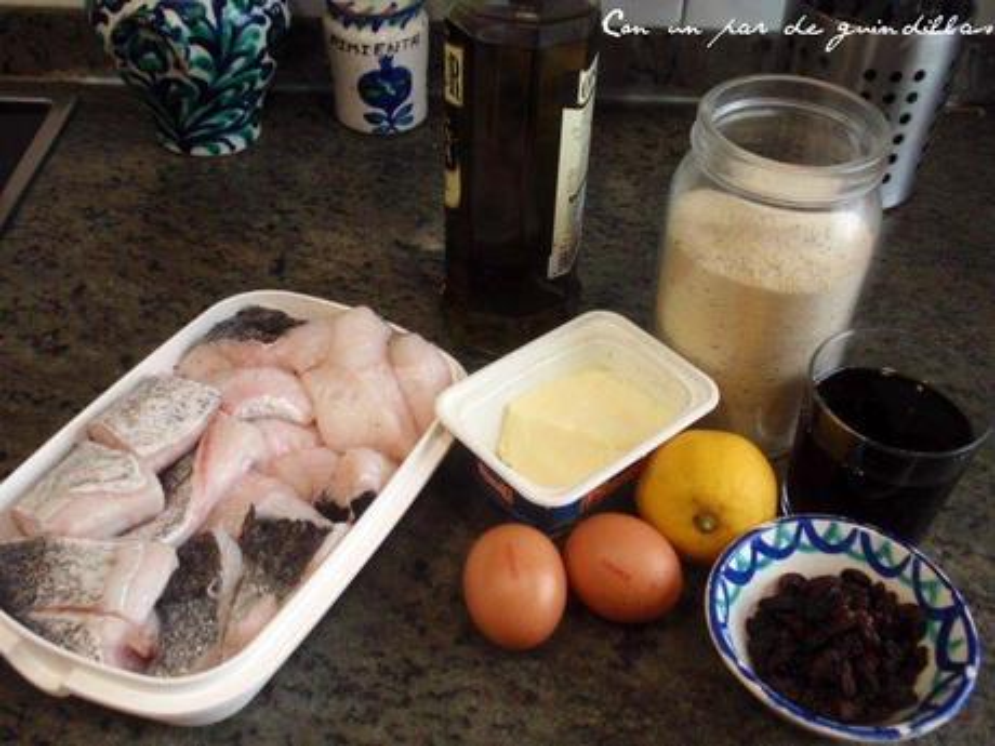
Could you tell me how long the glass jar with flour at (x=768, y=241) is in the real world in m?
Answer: About 0.167 m
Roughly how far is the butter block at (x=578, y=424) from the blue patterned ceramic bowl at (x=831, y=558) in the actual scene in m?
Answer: About 0.138 m
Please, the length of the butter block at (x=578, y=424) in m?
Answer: About 0.088 m
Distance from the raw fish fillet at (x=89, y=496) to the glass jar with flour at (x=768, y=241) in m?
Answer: About 0.327 m
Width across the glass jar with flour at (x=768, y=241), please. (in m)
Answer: About 0.096 m
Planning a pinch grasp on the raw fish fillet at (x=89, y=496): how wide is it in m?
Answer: About 0.042 m
